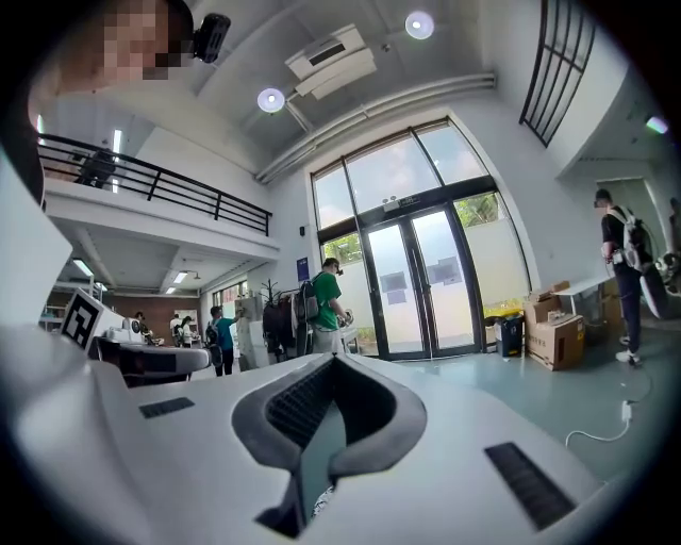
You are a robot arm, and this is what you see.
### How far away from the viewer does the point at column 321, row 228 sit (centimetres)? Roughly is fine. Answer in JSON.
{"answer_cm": 339}

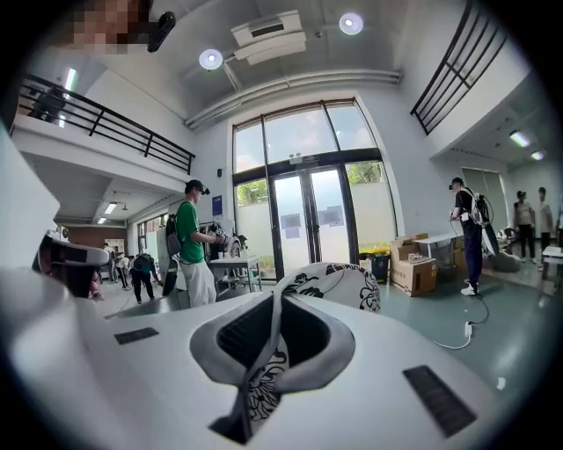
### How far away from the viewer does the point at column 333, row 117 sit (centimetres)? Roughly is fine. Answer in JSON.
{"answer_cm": 255}

